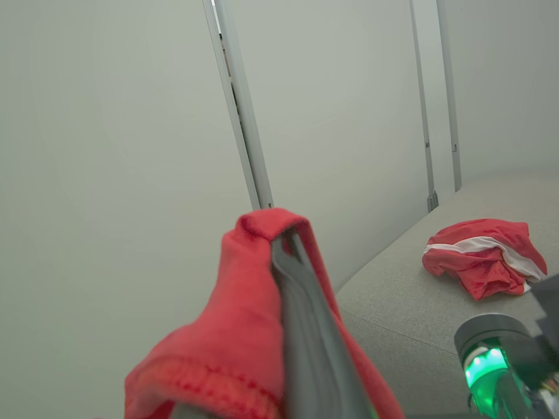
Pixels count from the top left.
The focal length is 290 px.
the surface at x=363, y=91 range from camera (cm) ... 103.6
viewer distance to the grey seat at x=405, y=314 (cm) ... 48.7
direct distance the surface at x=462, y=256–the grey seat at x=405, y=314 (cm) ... 13.5
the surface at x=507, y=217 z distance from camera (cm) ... 69.4
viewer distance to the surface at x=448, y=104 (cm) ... 113.5
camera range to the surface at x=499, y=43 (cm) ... 90.7
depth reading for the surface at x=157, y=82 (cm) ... 56.9
